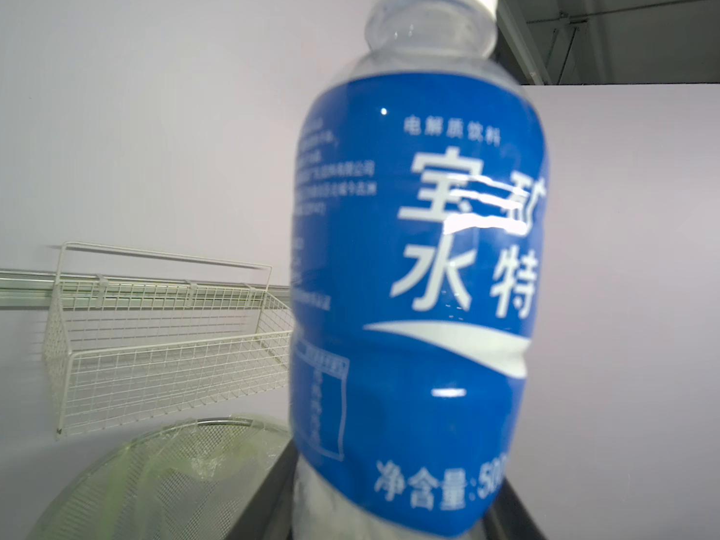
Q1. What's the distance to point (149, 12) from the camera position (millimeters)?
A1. 390 millimeters

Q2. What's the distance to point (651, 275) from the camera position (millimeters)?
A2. 564 millimeters

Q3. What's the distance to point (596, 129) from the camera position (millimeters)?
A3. 636 millimeters

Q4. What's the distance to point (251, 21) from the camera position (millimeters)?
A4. 461 millimeters

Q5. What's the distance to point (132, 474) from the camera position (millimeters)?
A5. 352 millimeters

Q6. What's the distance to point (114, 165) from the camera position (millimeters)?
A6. 411 millimeters

